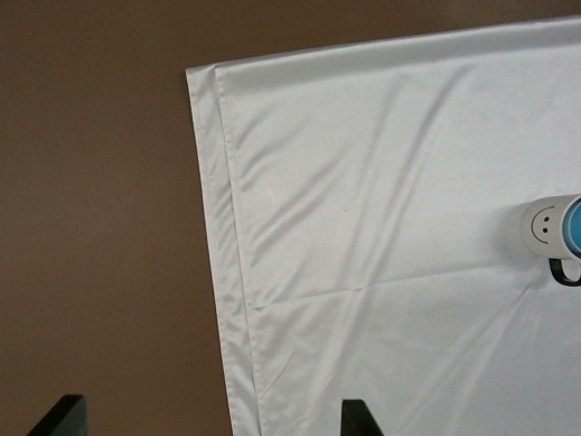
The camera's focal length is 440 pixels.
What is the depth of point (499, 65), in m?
0.610
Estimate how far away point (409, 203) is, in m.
0.624
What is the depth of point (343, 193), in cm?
62.3
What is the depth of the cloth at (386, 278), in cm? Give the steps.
Real span ≈ 48.5 cm
Opposite edges: (216, 298), (545, 260)
Span in the image = √((545 − 216)² + (298 − 260)²) = 331 px
Distance from the camera = focal length × real span ÷ span in the image = 440 × 48.5 ÷ 331 = 64.5 cm
